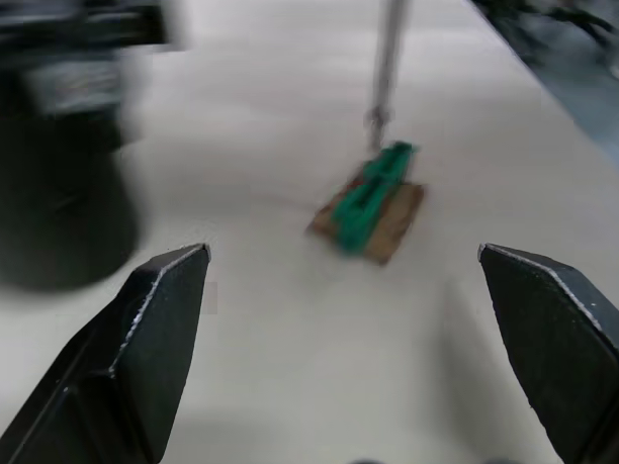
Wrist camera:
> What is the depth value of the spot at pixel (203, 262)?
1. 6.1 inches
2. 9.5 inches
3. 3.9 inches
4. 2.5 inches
3
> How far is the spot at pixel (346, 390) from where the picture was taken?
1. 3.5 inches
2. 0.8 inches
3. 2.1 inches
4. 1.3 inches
1
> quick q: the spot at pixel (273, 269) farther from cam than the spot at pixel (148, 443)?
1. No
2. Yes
2
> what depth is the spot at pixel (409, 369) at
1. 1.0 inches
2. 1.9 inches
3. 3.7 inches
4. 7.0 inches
3
